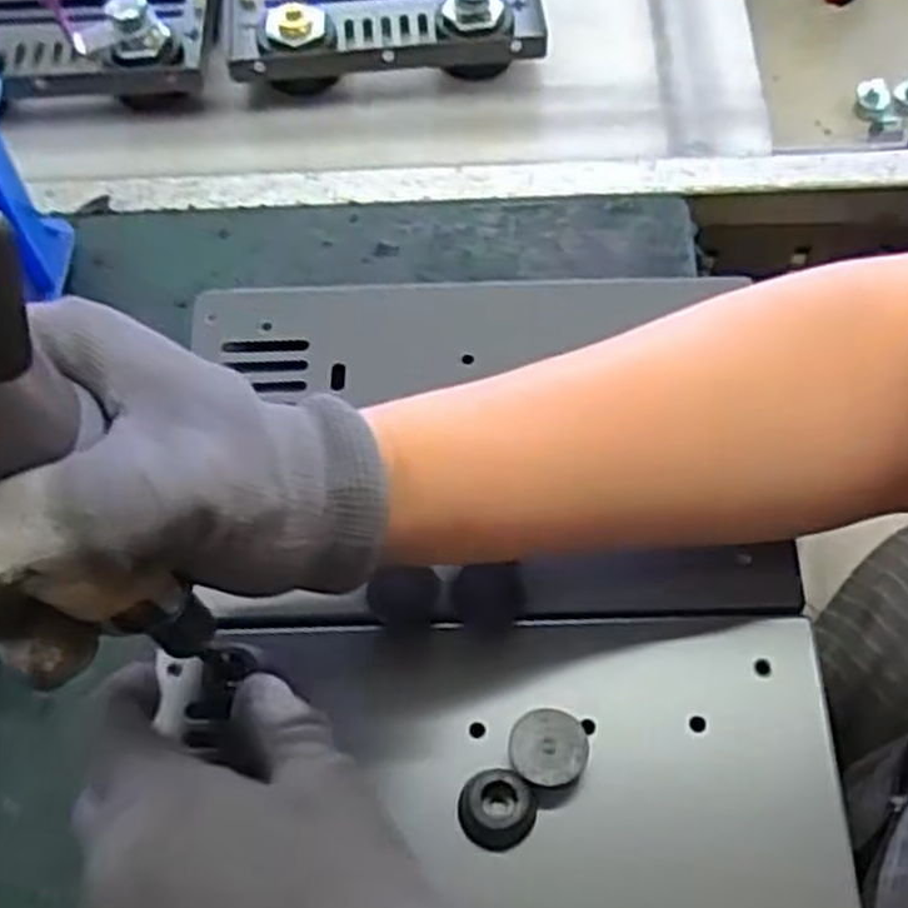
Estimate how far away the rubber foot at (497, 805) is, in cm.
32.0
